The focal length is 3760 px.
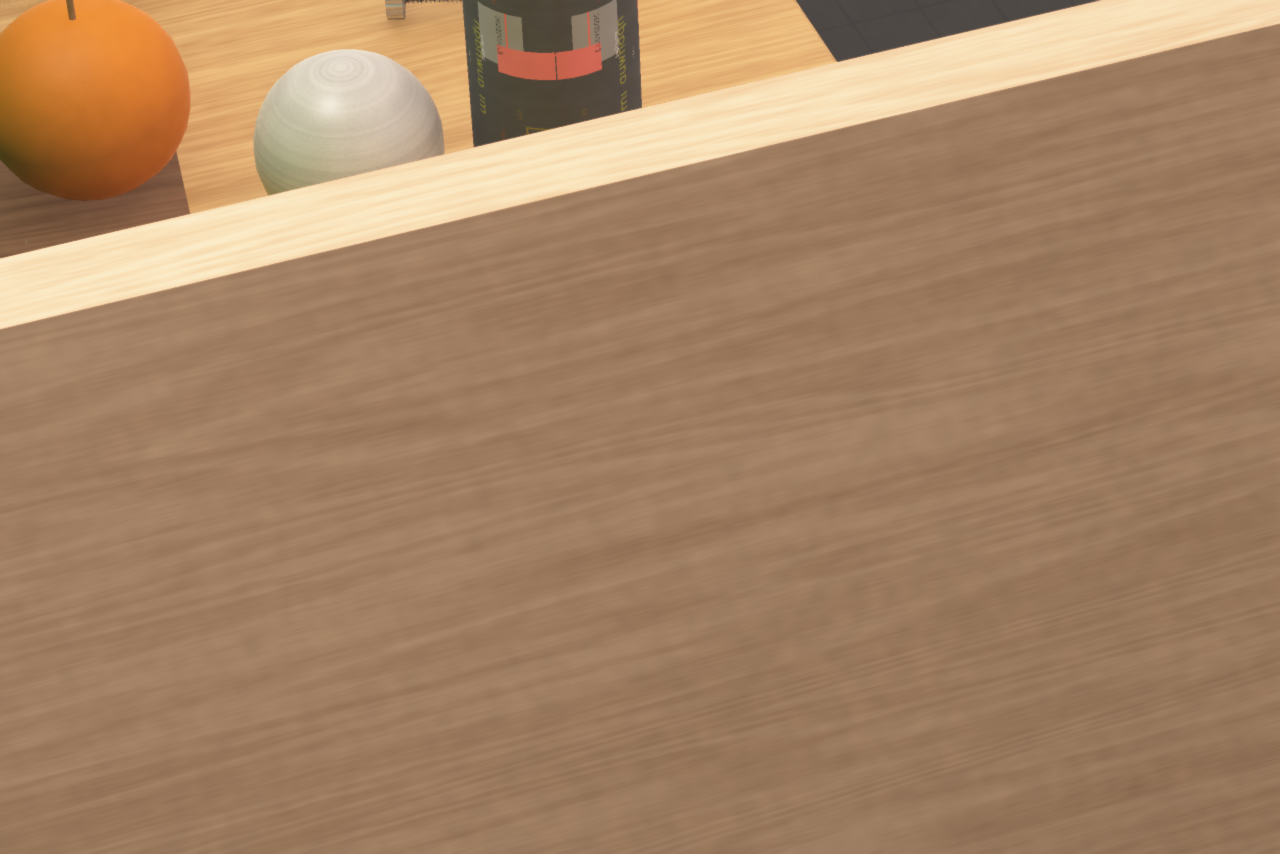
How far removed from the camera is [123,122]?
4.292ft

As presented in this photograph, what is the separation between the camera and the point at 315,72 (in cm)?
129.3

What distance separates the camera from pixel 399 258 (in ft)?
2.282

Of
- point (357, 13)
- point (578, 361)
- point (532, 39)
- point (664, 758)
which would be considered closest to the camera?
point (578, 361)

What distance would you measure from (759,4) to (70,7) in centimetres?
27.1

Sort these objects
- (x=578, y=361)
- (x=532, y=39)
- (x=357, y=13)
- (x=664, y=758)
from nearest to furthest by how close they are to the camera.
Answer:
(x=578, y=361) < (x=664, y=758) < (x=532, y=39) < (x=357, y=13)

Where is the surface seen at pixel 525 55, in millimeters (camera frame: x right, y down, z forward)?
(-39, -126, 1279)

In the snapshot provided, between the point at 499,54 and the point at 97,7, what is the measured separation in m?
0.149

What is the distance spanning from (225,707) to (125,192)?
24.08 inches

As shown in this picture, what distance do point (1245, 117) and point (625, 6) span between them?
21.99 inches

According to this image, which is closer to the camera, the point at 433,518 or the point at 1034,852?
the point at 433,518

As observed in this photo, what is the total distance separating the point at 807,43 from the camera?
1409 millimetres

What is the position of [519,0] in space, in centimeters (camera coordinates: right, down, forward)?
(-4.1, -14.3, 126.4)

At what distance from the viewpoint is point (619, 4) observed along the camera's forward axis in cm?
127.9

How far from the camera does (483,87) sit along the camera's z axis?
1.301 meters

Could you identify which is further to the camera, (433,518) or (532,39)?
(532,39)

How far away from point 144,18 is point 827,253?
2.113ft

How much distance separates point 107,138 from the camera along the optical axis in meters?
1.308

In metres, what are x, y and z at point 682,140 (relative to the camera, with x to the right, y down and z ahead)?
(0.008, -0.054, 0.710)

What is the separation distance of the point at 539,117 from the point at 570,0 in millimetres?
50

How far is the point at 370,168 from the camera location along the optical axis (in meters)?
1.284

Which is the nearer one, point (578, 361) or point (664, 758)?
point (578, 361)

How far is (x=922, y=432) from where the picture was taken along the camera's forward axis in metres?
0.770
